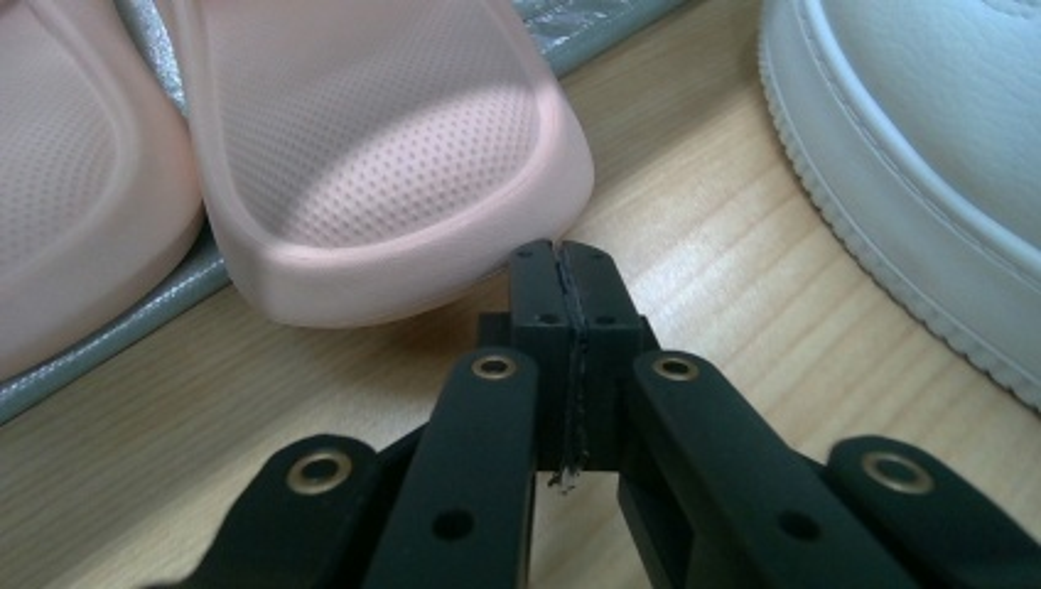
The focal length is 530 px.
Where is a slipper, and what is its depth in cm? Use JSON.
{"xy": [391, 153], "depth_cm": 10.4}
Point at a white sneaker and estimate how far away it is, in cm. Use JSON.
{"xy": [902, 79], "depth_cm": 11.6}
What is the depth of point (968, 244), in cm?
11.1
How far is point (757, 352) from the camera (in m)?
0.13
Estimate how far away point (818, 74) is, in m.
0.14
